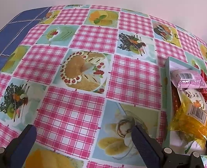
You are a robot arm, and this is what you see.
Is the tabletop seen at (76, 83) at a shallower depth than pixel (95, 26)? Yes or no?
Yes.
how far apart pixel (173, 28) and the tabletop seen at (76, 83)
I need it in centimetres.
46.4 centimetres.
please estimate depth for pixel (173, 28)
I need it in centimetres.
40.0 centimetres.
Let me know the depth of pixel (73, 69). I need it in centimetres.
26.8 centimetres.
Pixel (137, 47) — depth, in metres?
0.323 metres.
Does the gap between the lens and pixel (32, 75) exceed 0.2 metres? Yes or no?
Yes.
